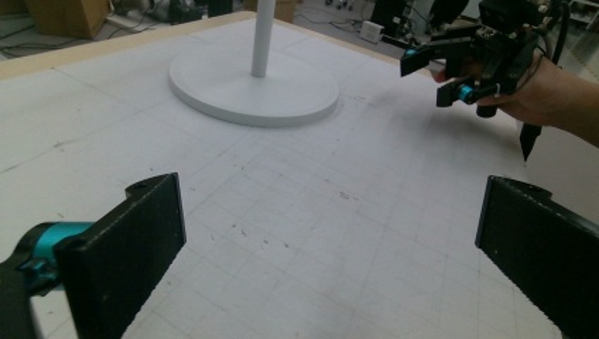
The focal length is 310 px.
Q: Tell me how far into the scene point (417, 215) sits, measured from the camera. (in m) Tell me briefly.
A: 0.256 m or so.
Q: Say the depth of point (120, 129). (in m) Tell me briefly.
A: 0.270 m from the camera.
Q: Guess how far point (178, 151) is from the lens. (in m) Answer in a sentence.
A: Its depth is about 0.262 m.
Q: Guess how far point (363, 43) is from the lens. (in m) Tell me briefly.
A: 2.757 m or so.
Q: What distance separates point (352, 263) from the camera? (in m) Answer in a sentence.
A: I'd say 0.207 m.
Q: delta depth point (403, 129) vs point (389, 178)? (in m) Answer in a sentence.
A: Point (403, 129) is farther by 0.081 m.
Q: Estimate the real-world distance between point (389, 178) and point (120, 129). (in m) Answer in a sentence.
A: That's roughly 0.247 m.
